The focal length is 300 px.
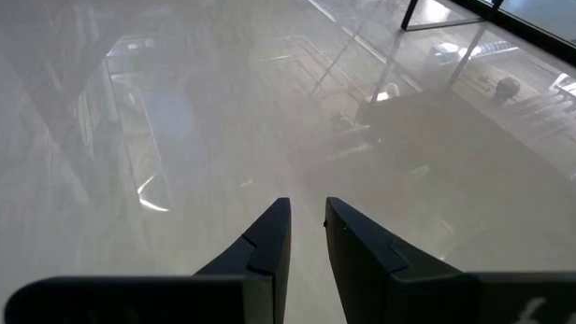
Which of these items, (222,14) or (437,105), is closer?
(437,105)

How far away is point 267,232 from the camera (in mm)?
76

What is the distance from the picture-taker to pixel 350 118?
0.290m

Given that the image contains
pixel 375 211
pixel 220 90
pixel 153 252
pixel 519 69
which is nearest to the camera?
pixel 153 252

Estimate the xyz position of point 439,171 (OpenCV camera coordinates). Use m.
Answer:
(0.127, 0.008, 0.256)

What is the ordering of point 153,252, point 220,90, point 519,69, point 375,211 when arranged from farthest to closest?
point 519,69
point 220,90
point 375,211
point 153,252

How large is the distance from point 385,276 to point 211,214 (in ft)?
0.521

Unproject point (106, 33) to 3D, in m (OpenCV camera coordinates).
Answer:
(-0.205, -0.145, 0.341)

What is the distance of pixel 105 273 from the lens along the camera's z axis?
0.169 m

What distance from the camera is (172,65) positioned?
0.313 metres

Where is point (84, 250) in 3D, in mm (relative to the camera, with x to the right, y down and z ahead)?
(-119, 52, 176)

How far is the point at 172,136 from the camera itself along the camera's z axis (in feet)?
0.807

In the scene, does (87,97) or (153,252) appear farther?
(87,97)

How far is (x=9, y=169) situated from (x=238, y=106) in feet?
0.568

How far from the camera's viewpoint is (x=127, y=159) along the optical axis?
0.225 meters

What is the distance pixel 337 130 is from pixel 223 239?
0.142 metres

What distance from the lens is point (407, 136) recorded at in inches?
11.09

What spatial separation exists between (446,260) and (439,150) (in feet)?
0.359

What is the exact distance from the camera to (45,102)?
0.255 metres

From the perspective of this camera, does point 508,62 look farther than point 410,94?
Yes

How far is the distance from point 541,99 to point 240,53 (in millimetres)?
357

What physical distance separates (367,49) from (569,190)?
0.254m

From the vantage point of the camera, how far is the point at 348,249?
8.3 centimetres
